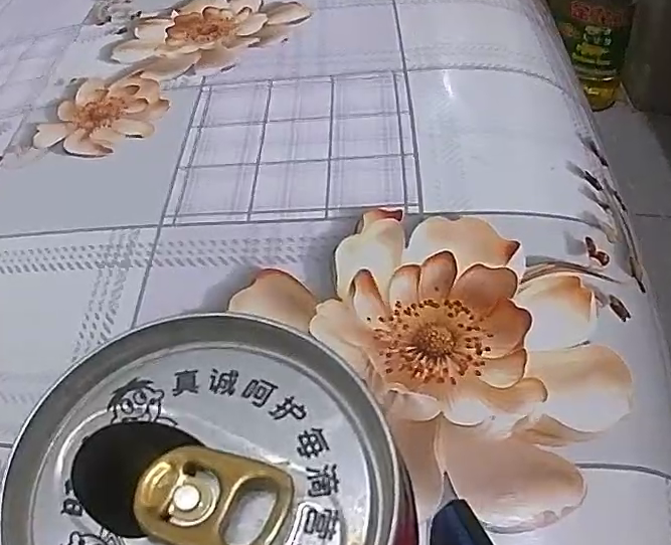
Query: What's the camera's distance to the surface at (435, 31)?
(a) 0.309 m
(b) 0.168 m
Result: a
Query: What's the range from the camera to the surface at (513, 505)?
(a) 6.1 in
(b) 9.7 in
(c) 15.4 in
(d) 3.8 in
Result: a
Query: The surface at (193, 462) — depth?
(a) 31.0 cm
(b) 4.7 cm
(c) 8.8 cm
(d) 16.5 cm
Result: c
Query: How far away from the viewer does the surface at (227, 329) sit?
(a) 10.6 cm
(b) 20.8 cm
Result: a
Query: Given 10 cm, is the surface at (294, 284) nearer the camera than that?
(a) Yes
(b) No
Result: b
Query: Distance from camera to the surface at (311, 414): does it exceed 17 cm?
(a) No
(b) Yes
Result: a
